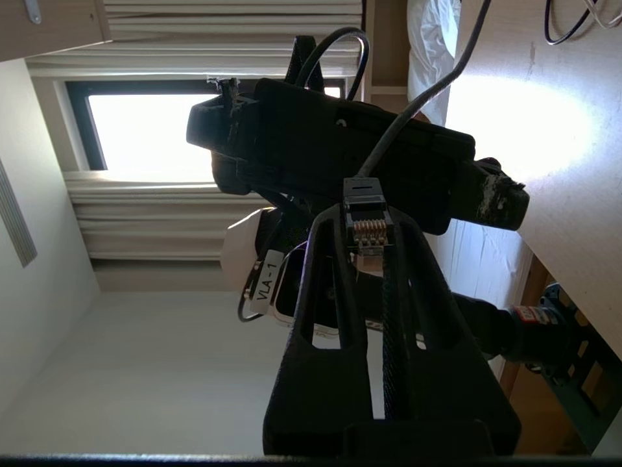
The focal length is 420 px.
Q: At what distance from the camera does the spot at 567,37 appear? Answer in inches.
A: around 20.5 in
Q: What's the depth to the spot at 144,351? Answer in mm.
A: around 3159 mm
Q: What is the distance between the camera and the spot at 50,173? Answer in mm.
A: around 3129 mm
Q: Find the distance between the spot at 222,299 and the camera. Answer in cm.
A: around 364.3 cm
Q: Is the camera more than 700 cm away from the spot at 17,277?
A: nope
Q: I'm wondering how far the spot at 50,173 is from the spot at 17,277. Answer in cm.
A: around 79.7 cm
